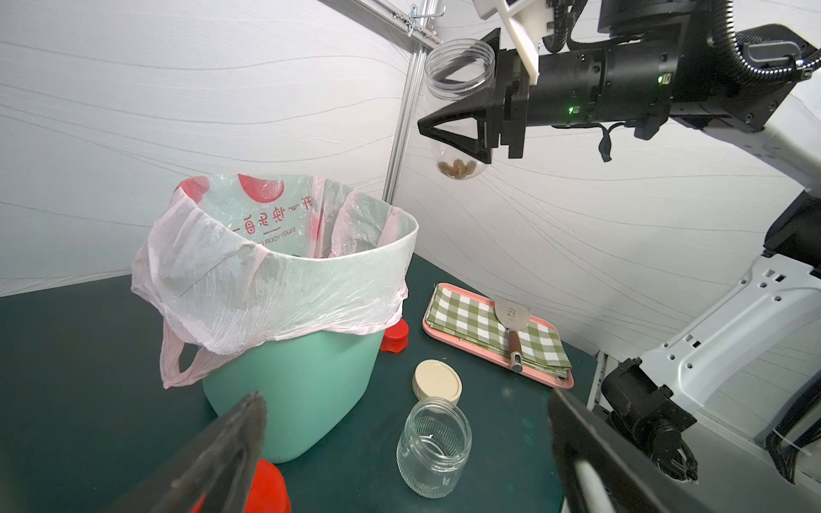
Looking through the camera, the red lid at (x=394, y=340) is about 19.9 inches away.
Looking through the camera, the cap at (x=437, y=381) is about 18.2 inches away.
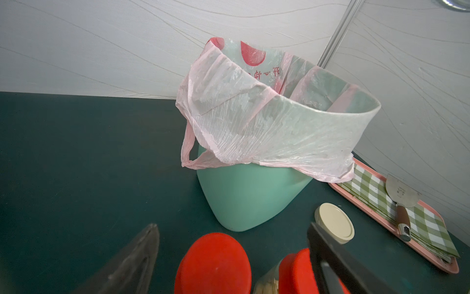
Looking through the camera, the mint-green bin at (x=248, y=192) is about 8.9 inches away.
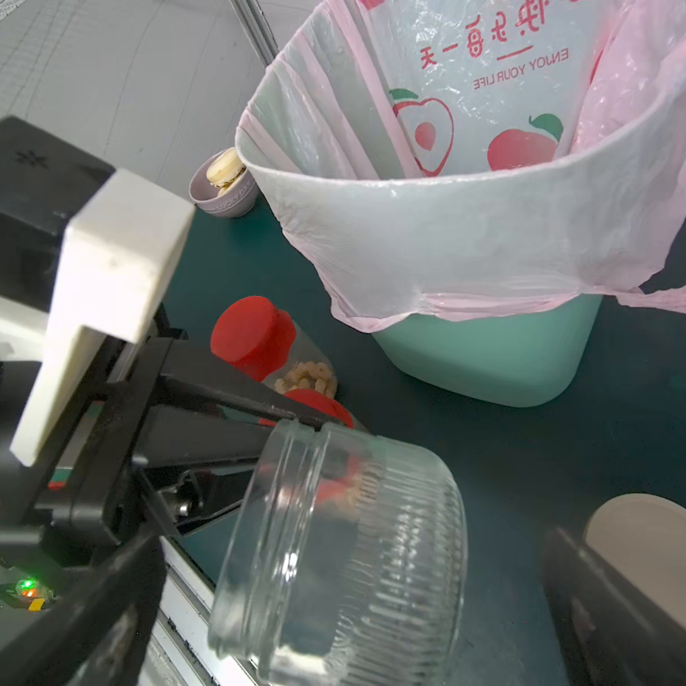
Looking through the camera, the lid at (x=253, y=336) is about 12.9 inches away.
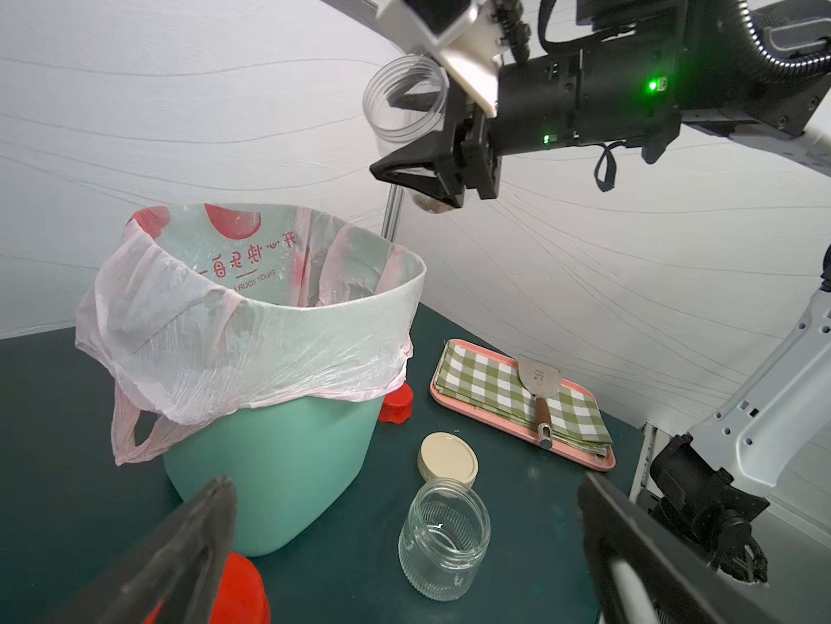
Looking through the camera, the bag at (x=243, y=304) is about 8.0 inches away.
